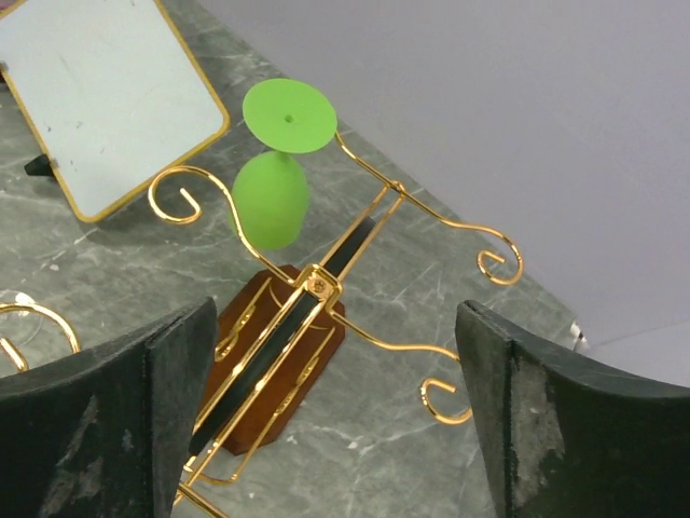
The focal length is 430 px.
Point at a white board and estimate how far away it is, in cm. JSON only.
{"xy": [115, 97], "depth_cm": 49.0}
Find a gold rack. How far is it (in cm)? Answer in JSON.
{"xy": [315, 281], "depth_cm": 24.9}
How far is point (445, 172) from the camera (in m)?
0.65
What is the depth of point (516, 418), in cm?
9.6
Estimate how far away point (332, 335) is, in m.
0.53
